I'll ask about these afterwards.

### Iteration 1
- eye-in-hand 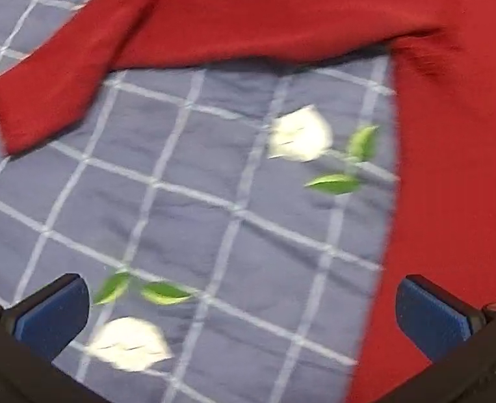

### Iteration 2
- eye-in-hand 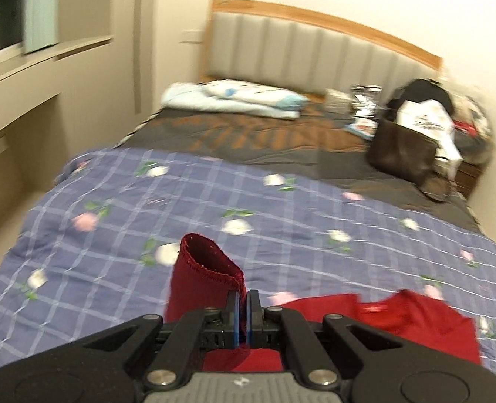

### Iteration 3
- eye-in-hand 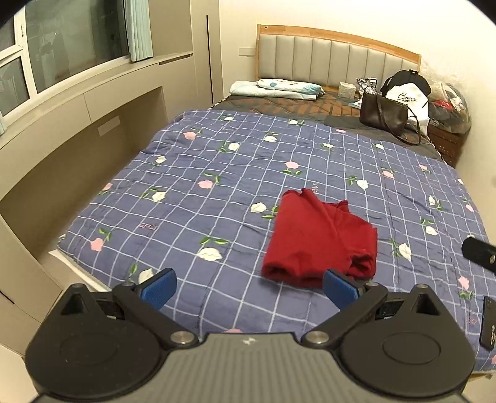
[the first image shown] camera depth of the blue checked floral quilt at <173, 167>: 37.1 cm
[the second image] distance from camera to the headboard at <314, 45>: 144.3 cm
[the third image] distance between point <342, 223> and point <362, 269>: 15.5 cm
